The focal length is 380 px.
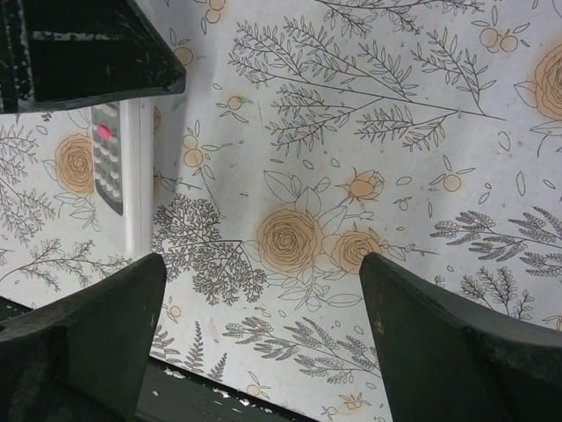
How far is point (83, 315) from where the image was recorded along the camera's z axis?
83mm

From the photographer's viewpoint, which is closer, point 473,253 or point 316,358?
point 473,253

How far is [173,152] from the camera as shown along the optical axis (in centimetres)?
23.6

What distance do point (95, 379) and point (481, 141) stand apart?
21.0 centimetres

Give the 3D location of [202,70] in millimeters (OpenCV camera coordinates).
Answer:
(-47, -84, 227)

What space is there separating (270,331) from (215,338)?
38 mm

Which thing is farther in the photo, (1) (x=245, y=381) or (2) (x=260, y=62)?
(1) (x=245, y=381)

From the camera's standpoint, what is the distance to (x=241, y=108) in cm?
22.6

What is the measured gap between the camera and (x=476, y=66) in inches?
8.08

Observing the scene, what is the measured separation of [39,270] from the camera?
262 millimetres

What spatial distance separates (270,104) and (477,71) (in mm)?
112

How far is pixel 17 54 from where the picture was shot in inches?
4.57

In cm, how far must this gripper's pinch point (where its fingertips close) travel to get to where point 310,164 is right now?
9.2

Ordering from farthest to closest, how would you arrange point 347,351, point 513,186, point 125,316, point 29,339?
point 347,351
point 513,186
point 125,316
point 29,339

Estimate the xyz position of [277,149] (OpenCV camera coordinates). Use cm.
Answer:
(-0.3, -3.7, 22.6)

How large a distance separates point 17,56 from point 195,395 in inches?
8.84

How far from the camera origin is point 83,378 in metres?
0.081

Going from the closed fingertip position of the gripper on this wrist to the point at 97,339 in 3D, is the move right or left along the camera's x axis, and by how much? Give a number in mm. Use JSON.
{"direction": "left", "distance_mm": 36}

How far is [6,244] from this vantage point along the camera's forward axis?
10.37 inches

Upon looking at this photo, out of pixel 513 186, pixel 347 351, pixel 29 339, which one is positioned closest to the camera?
pixel 29 339

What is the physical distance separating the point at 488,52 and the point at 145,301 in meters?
0.207

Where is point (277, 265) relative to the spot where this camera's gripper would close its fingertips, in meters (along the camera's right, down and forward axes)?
(0.005, 0.013, 0.086)

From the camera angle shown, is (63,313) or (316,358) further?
(316,358)

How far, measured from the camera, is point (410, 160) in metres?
0.216

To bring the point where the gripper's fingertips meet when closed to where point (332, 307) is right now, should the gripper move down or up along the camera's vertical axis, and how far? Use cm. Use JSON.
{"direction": "down", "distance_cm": 3.9}

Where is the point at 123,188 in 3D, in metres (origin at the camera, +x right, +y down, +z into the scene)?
(-0.085, -0.012, 0.200)

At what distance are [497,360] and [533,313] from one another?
0.189 metres
